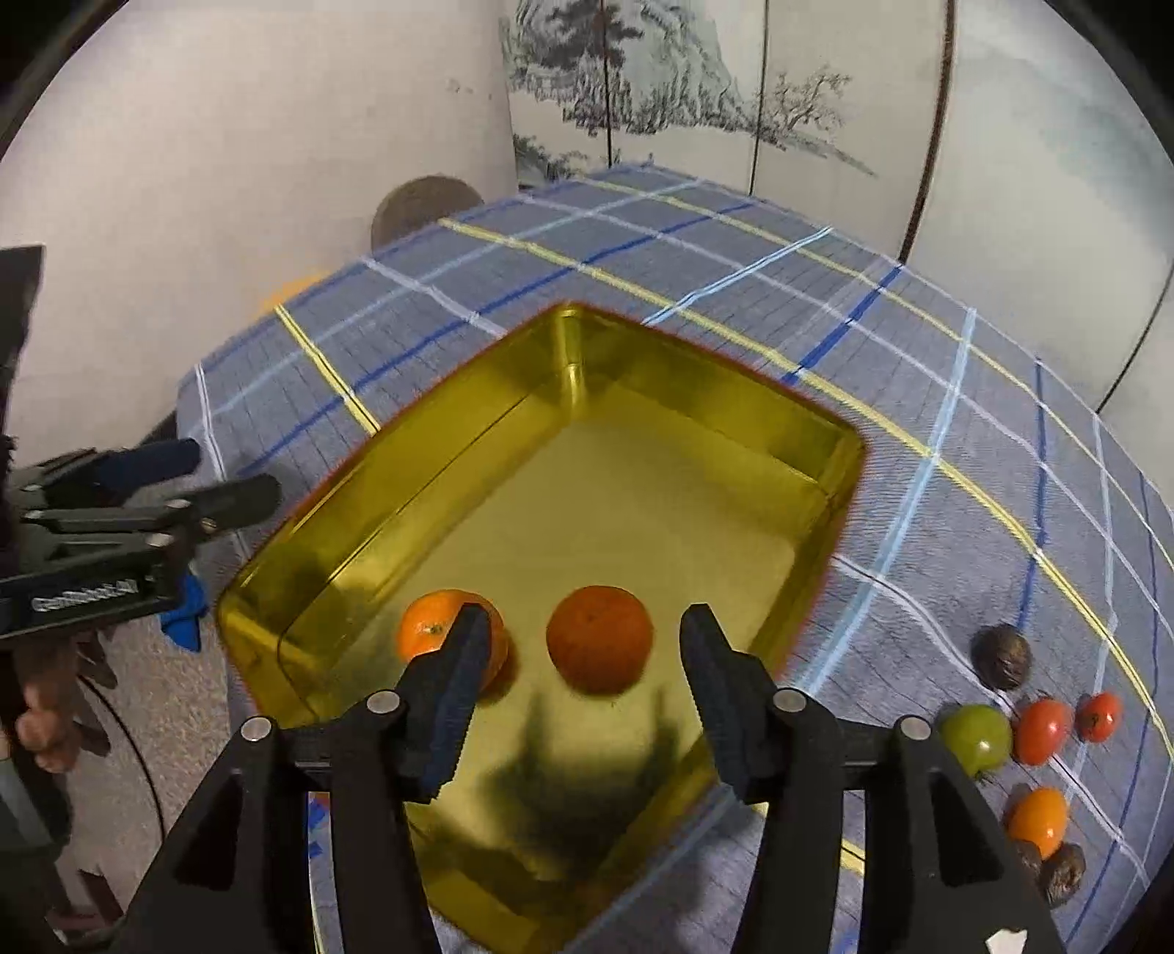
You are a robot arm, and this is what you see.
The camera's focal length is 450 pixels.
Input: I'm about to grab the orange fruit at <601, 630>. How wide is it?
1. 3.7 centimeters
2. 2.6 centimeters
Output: 1. 3.7 centimeters
